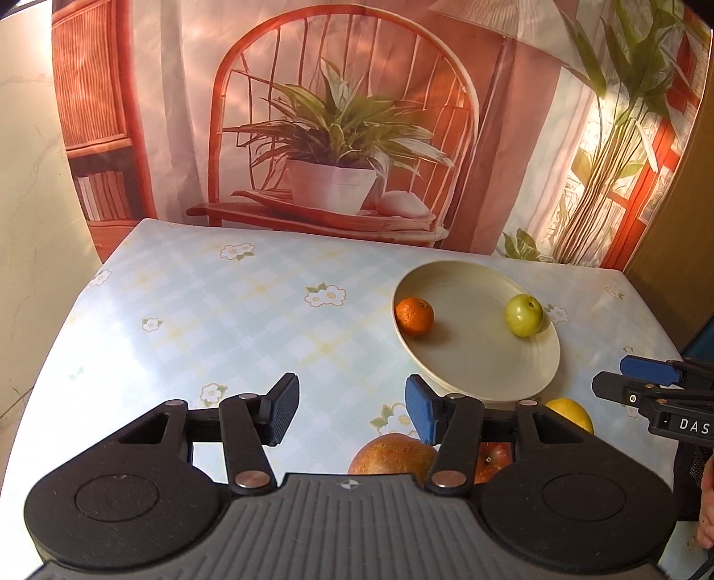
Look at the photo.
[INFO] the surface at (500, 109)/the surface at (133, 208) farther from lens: The surface at (133, 208)
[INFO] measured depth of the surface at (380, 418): 269 millimeters
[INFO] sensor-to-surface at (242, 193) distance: 526 millimeters
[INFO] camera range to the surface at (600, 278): 476 millimeters
